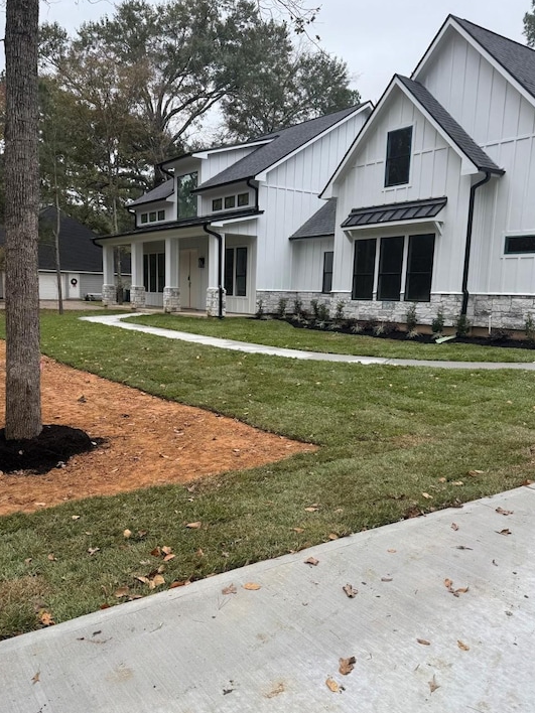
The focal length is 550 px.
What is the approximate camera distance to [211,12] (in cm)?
3384

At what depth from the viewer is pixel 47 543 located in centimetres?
305

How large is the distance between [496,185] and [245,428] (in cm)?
1073

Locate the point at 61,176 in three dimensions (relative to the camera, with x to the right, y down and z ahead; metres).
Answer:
(-8.76, -7.63, 23.45)

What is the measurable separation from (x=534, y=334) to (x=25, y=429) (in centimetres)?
1141

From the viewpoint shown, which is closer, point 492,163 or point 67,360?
point 67,360

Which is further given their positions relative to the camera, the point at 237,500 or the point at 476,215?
the point at 476,215

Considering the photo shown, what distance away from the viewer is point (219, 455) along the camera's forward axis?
4.81m

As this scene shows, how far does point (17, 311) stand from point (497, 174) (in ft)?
39.8

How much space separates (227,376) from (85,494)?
463 centimetres

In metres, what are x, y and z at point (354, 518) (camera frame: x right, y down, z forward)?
(0.55, 1.04, 3.48)

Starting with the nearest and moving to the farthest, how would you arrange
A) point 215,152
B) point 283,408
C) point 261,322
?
point 283,408, point 261,322, point 215,152

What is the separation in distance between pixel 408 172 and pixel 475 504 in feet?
42.6

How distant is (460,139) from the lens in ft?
45.0

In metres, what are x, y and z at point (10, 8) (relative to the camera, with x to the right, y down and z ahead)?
(-2.00, -2.70, 4.33)

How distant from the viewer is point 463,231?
13764 mm

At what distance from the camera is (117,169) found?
114 ft

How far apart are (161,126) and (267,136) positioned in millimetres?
13980

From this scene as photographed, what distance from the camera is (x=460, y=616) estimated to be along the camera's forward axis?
2.48 meters

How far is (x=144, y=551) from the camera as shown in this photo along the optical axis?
2980 mm

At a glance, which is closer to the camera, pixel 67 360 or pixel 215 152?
pixel 67 360

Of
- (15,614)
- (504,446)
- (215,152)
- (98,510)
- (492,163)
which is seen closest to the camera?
(15,614)

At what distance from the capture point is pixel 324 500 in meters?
3.78
